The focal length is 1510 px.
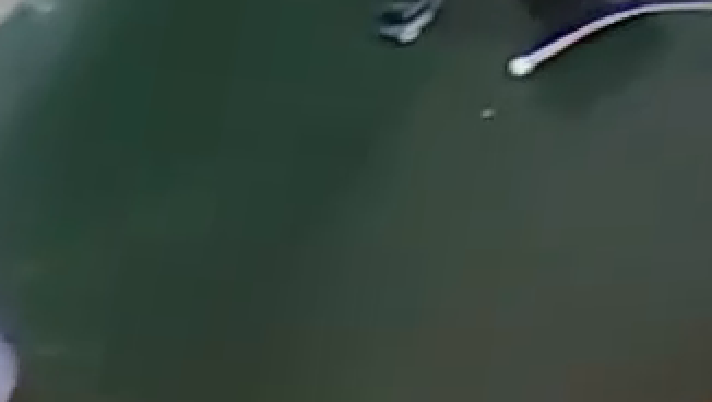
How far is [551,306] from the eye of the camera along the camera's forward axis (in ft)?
1.92

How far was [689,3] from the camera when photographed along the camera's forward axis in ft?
1.86

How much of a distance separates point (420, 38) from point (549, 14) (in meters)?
0.06

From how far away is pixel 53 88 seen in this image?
0.61 metres

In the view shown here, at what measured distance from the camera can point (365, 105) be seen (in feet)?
1.96

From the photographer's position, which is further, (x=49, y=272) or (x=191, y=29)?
(x=191, y=29)

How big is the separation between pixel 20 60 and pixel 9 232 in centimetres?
8.6

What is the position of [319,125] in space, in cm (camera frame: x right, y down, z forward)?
(-1.4, -2.9, 59.2)

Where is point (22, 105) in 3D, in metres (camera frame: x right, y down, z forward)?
(-0.128, -0.037, 0.599)

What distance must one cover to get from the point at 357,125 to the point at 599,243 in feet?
0.34

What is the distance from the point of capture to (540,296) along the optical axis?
58.5 cm

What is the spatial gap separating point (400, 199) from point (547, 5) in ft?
0.31

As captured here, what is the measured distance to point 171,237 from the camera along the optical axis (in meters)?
0.57

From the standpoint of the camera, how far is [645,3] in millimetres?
572

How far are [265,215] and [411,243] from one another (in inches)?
2.23

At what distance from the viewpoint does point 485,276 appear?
1.912 ft

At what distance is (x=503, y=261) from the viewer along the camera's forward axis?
22.95 inches

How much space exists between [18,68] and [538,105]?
0.21m

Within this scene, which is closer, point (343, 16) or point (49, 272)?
point (49, 272)

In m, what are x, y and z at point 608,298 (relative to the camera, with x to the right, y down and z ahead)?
(0.098, 0.038, 0.585)
